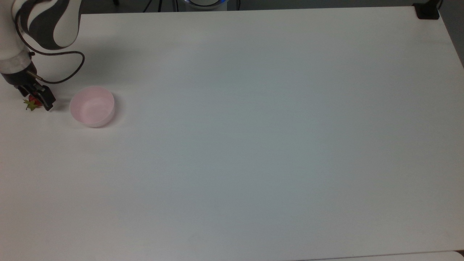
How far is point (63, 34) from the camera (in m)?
0.691
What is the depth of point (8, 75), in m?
0.764
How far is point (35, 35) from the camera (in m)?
0.682
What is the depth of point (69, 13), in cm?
68.6
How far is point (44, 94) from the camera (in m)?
0.827
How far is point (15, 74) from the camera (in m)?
0.766
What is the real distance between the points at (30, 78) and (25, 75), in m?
0.016
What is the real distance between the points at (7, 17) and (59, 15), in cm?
10.4
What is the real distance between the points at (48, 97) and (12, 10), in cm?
23.3
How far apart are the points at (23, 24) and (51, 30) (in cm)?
7.0
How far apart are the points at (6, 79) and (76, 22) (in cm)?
24.3
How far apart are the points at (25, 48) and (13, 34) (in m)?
0.055
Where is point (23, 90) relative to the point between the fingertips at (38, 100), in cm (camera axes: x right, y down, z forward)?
-3.2, -2.7, -1.4
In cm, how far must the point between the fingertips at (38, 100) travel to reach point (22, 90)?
4.6
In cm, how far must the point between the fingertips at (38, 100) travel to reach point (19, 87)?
5.7
